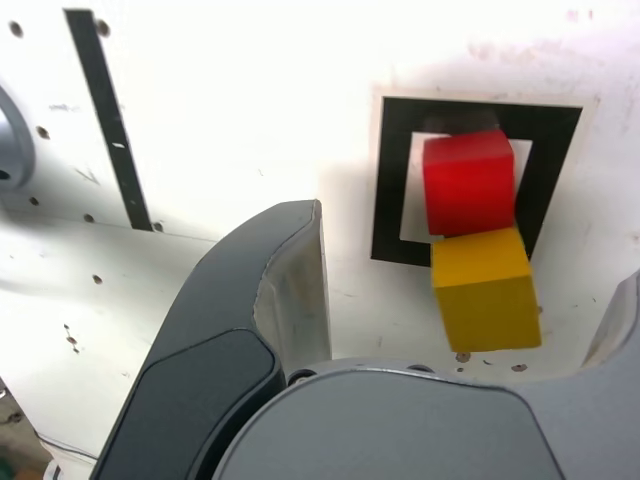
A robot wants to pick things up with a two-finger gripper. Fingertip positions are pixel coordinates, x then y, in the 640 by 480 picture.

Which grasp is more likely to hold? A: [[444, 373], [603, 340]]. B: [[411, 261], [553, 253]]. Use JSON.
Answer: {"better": "B", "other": "misses"}

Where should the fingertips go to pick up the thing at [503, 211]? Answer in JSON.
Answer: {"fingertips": [[409, 253], [549, 235]]}

